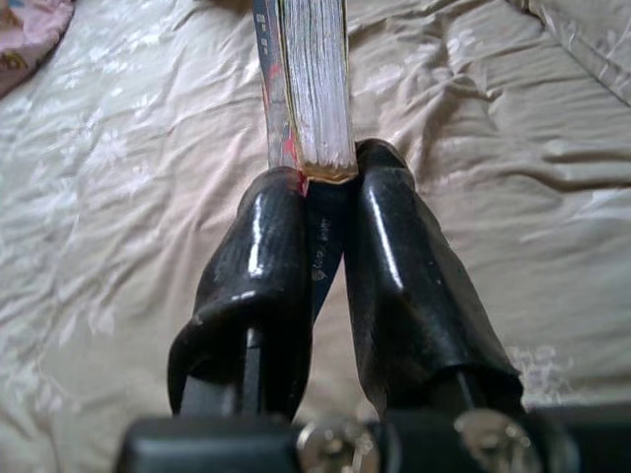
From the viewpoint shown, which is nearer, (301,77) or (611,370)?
(301,77)

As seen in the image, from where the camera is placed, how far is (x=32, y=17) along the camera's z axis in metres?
0.954

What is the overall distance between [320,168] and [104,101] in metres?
0.766

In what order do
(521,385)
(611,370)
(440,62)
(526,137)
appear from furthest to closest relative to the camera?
(440,62)
(526,137)
(611,370)
(521,385)

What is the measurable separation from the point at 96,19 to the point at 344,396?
1.027 metres

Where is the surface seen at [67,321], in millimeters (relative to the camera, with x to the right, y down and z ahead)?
(-272, 98, 438)

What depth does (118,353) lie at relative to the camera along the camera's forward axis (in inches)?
15.77

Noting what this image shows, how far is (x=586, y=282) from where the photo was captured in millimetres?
333

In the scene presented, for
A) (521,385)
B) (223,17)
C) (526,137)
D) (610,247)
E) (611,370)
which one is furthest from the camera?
(223,17)

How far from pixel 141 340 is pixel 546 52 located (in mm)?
608

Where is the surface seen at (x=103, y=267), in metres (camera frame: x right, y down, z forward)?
(-0.250, 0.041, 0.473)

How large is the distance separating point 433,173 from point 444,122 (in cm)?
8.4

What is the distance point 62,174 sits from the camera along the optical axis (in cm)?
60.5

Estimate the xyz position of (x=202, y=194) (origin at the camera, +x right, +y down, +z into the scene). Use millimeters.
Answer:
(-139, -50, 504)

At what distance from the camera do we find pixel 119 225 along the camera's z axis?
1.672 ft

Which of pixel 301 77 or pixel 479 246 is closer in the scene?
pixel 301 77

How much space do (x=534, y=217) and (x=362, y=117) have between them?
25.1 cm

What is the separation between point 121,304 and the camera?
17.12 inches

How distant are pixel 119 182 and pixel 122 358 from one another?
27.1 cm

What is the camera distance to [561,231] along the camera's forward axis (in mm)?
366

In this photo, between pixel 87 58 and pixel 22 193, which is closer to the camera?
pixel 22 193

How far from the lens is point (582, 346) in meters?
0.308

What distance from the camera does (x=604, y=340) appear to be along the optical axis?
30.6 cm
